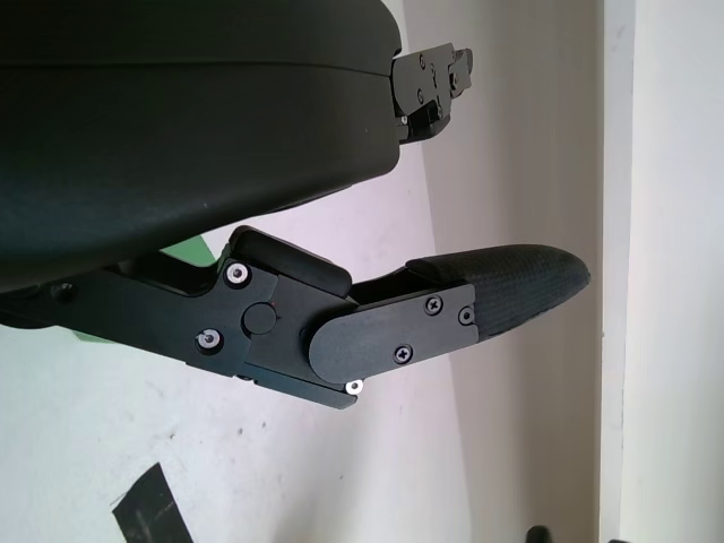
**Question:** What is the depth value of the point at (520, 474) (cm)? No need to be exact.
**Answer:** approx. 72 cm

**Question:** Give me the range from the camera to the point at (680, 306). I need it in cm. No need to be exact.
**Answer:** approx. 56 cm

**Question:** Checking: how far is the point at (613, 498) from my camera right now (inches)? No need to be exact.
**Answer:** approx. 27 in

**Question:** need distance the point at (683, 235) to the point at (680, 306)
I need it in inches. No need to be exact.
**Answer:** approx. 4 in

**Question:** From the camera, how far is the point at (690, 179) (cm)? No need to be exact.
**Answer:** approx. 51 cm

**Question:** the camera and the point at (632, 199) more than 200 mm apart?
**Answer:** yes

